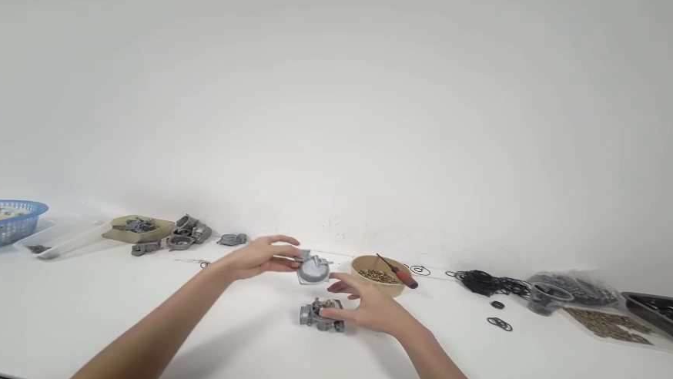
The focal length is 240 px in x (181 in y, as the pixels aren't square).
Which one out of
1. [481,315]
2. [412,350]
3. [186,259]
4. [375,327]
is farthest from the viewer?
[186,259]

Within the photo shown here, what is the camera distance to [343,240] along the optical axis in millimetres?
705

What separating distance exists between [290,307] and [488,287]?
489 millimetres

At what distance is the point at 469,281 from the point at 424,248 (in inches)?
5.74

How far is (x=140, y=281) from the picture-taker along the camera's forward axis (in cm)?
52.6

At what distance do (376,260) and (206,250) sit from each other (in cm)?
48.4

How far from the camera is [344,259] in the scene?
70.4 cm

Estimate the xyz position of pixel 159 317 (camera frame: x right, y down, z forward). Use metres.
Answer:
(-0.214, 0.205, 0.257)

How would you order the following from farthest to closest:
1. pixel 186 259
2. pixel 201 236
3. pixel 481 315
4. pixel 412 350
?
pixel 201 236, pixel 186 259, pixel 481 315, pixel 412 350

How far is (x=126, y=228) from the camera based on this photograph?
62.0 cm

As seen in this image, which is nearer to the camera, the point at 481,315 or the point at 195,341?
the point at 195,341

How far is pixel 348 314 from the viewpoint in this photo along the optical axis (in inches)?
13.45

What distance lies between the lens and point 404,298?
0.54 m

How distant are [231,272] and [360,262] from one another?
39.2cm

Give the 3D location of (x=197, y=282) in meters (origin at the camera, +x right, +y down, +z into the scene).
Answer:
(-0.190, 0.168, 0.299)

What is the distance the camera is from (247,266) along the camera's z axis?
35.2 cm

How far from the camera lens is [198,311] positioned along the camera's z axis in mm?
292

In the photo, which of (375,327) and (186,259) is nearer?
(375,327)

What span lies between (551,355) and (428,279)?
265 millimetres

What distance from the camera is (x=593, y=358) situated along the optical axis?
1.424 feet

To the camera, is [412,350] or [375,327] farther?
[375,327]

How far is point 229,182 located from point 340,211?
61.6 centimetres

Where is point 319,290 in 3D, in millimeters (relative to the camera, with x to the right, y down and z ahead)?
(-41, 314, 532)
